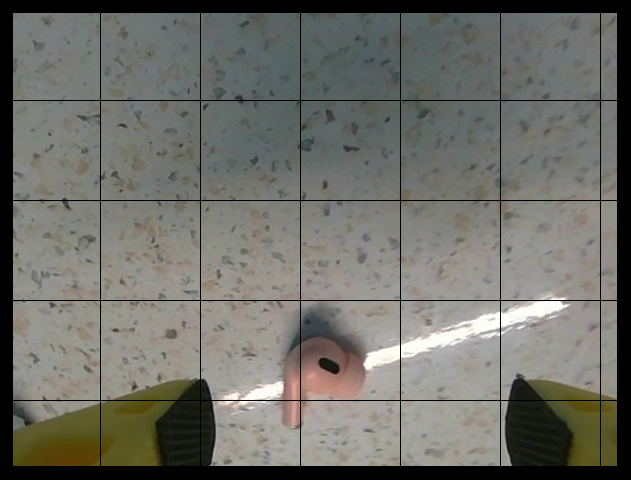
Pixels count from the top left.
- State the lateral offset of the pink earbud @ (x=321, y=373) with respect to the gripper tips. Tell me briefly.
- 10 mm left or so.
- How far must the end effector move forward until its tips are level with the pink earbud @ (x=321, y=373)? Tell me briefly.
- About 37 mm.
